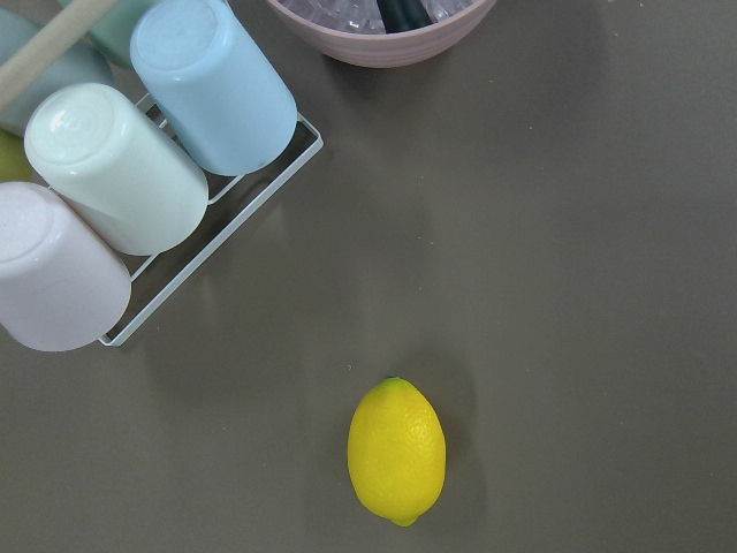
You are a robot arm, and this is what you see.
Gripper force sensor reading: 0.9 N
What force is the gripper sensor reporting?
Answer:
0.9 N
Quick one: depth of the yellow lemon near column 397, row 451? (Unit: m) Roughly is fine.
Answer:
about 0.33 m
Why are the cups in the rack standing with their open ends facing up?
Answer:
They aren't; the cups are upside down, with their bases showing.
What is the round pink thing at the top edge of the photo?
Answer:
A pink bowl
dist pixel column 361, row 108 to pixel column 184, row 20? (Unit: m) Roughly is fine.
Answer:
about 0.18 m
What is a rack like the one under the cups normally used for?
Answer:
It is normally used for holding cups so they can drain, dry or be stored neatly.
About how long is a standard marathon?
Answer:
A standard marathon is about 42.2 kilometres, or 26.2 miles, long.
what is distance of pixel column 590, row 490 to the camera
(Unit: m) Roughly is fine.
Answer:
about 0.37 m
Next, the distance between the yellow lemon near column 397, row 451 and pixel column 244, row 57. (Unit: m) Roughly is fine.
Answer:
about 0.24 m
